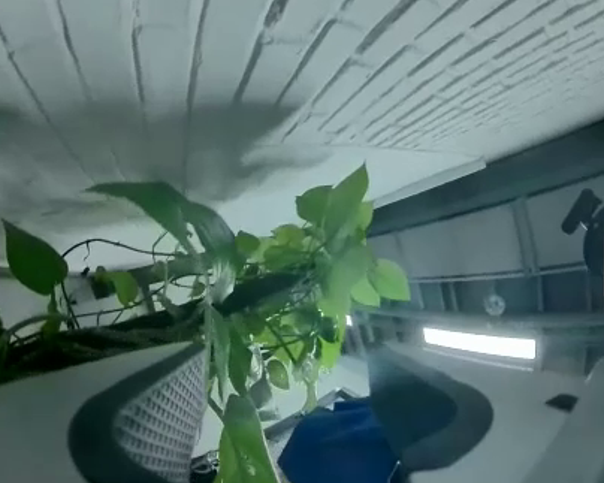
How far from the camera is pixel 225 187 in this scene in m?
0.644

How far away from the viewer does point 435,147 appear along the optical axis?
796 millimetres

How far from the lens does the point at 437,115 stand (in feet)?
1.678

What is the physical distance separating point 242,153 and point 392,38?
0.357 metres

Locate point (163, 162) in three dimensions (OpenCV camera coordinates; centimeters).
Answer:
(-27.5, -15.8, 39.1)

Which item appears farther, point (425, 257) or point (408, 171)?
point (425, 257)

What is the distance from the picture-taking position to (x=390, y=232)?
8.298 ft

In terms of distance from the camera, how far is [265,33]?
0.192m

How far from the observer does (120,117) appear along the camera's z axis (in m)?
0.232

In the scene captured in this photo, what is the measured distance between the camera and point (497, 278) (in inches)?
66.42

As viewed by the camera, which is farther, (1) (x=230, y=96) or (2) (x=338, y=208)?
(2) (x=338, y=208)

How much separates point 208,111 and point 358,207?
0.314 m

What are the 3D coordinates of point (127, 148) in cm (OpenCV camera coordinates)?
(-29.4, -15.6, 30.5)

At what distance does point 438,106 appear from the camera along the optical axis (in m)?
0.461

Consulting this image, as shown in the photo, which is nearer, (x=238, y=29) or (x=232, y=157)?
(x=238, y=29)

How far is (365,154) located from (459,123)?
325mm

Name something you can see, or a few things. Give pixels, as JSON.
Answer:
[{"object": "hanging leaf", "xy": [244, 482]}, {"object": "cloth", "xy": [341, 452]}]

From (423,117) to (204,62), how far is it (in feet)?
1.764
